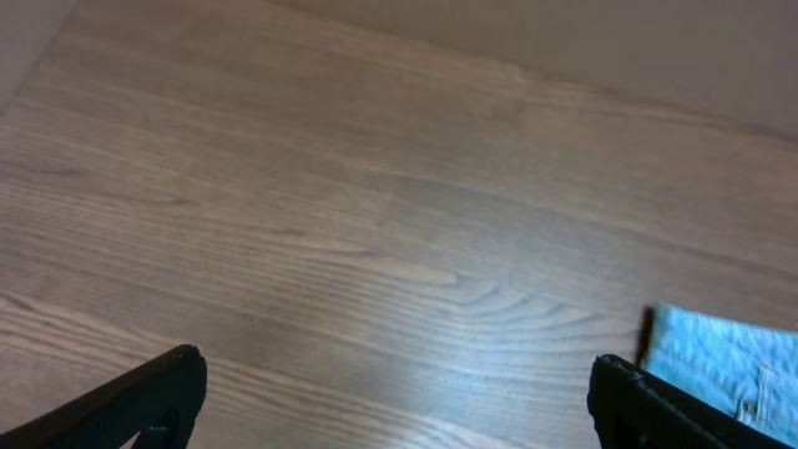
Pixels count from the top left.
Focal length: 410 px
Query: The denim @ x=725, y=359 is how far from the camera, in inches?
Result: Roughly 14.2 in
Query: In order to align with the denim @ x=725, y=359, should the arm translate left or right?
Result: Right
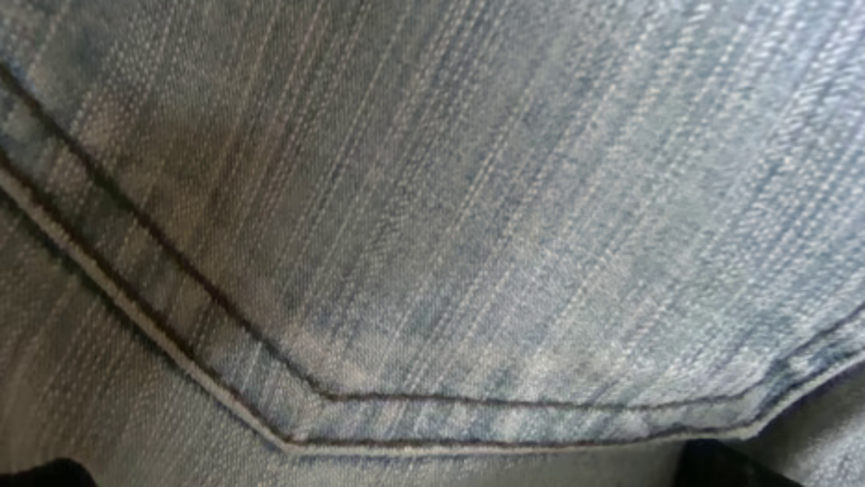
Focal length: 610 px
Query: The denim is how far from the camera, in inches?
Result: Roughly 3.4 in
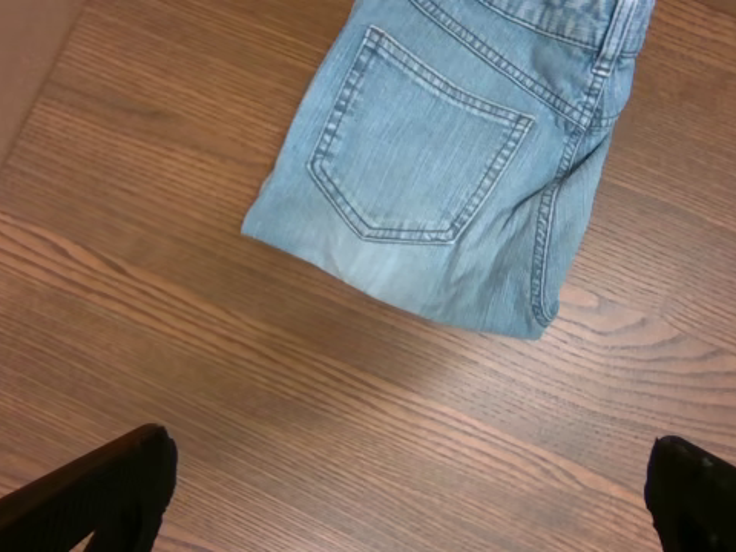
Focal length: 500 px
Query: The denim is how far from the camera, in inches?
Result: Roughly 13.5 in
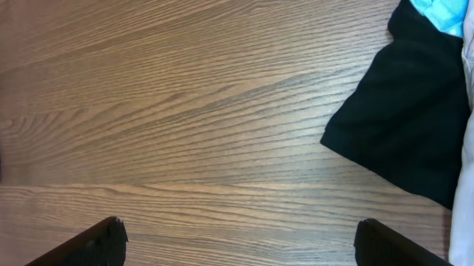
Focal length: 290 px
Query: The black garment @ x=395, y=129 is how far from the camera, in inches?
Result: Roughly 10.6 in
